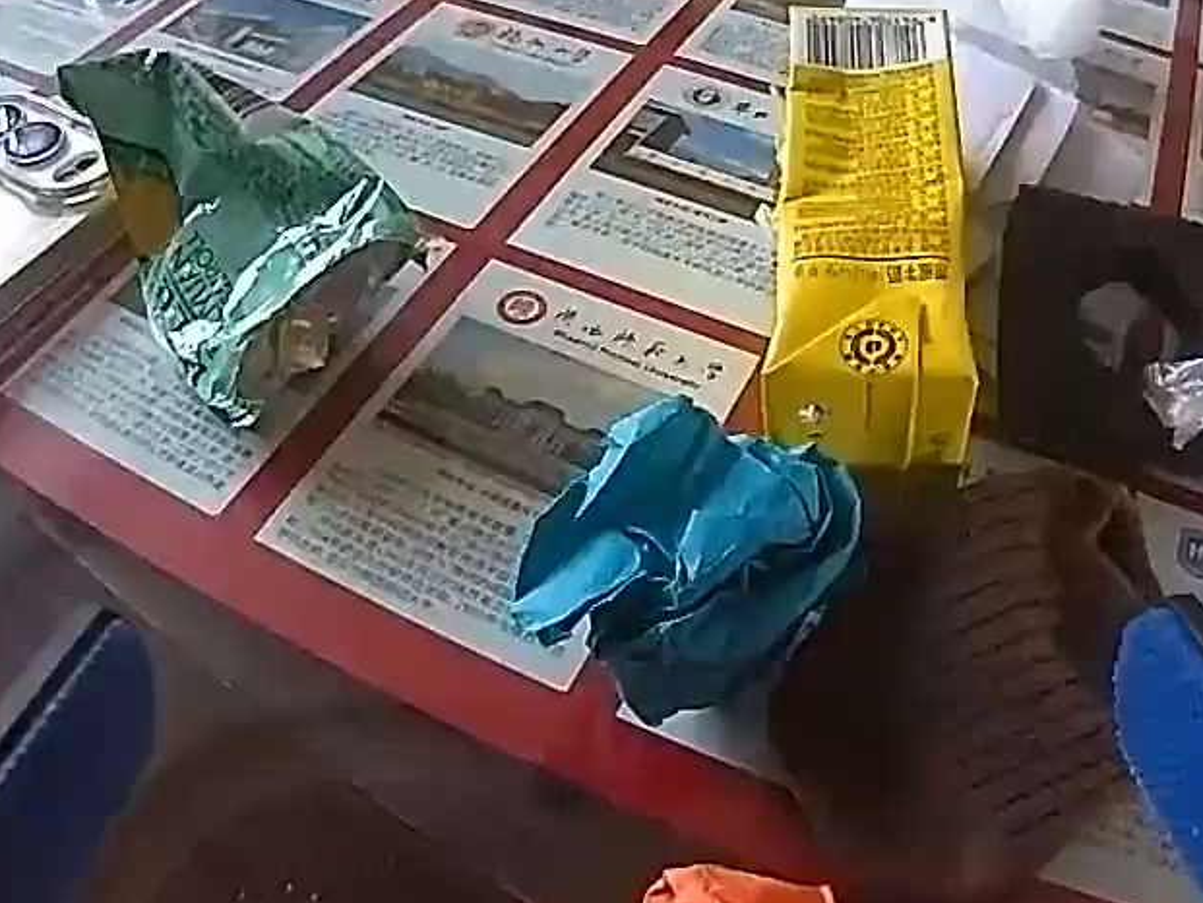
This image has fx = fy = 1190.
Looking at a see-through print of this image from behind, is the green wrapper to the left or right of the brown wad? right
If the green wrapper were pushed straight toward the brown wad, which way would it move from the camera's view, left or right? right
